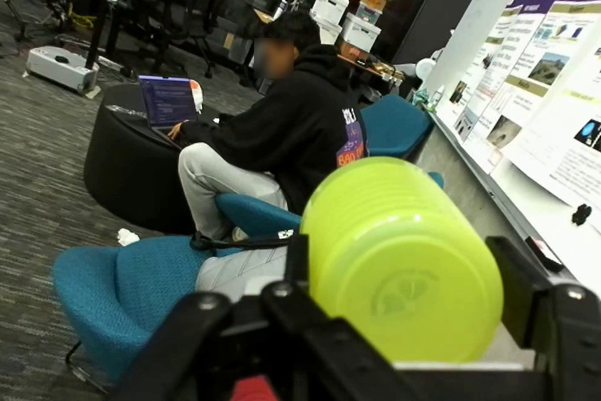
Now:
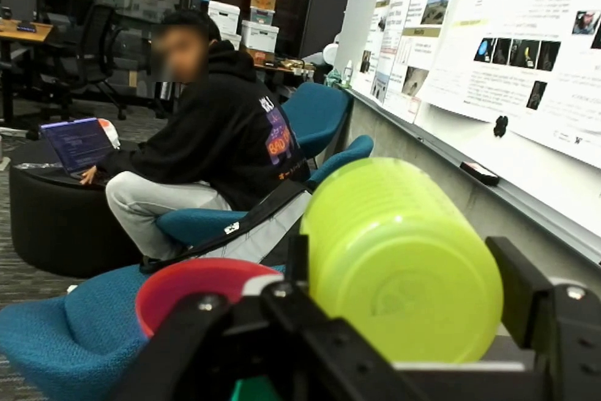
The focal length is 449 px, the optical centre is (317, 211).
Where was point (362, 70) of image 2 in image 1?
[452, 100]
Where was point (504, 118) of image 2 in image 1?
[588, 208]
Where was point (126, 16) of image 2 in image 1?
out of view
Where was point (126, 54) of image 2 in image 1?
[230, 14]
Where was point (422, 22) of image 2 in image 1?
[530, 76]
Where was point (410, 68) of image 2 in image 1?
[503, 117]
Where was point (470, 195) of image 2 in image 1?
hidden
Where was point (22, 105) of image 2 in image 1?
[124, 39]
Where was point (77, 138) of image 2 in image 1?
[167, 95]
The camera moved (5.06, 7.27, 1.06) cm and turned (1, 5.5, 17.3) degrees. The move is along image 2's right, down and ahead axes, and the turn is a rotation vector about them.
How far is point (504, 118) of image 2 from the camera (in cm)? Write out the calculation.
Same point in image 1: (588, 208)
Lens distortion: small
Corrected for the turn = (588, 208) rotated by (-1, -5.5, -17.3) degrees = (521, 146)
Parallax in y = 146 - 118 = 28 px
Pixels from centre = 146 - 211 = -65 px
Depth = (focal length * move down - pixels from centre * move ahead) / parallax = (449 * 7.27 - (-65) * 1.06) / 28 = (3264.23 - (-68.9)) / 28 = 3333.13 / 28 = 119.0 cm
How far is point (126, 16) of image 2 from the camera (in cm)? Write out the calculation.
Same point in image 1: out of view, so can't triangulate
Depth ~ 477.7 cm
